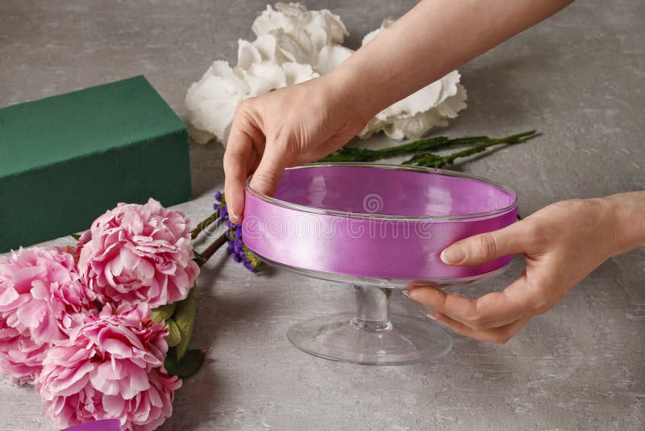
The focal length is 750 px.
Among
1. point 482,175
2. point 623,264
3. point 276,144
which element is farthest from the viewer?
point 482,175

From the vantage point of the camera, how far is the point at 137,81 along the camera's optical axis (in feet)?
4.57

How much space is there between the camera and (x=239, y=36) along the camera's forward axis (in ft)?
5.88

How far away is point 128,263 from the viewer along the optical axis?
83 centimetres

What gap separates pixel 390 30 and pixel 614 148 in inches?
25.3

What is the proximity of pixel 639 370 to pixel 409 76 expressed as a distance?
463 millimetres

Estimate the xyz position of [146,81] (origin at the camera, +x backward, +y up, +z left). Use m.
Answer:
(-1.40, 0.25, 0.33)

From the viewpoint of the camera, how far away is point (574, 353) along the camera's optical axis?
939mm

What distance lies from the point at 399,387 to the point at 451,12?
461 millimetres

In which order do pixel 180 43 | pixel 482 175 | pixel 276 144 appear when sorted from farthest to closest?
pixel 180 43, pixel 482 175, pixel 276 144

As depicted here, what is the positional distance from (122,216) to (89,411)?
0.22 metres

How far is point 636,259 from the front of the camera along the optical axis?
3.68 feet

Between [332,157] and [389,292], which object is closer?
[389,292]

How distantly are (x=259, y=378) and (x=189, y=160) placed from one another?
465 millimetres

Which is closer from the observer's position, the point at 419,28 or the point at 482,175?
the point at 419,28

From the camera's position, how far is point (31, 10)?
1.87 metres

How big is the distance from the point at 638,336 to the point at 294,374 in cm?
45

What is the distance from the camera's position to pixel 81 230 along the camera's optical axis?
3.94ft

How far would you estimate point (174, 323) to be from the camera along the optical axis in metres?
0.88

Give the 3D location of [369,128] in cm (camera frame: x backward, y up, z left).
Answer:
(-140, 16, -9)

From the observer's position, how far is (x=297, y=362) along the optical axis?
92 centimetres

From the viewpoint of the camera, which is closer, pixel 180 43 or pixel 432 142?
pixel 432 142

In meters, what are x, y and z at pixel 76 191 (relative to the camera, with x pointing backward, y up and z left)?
(-1.16, 0.04, 0.38)
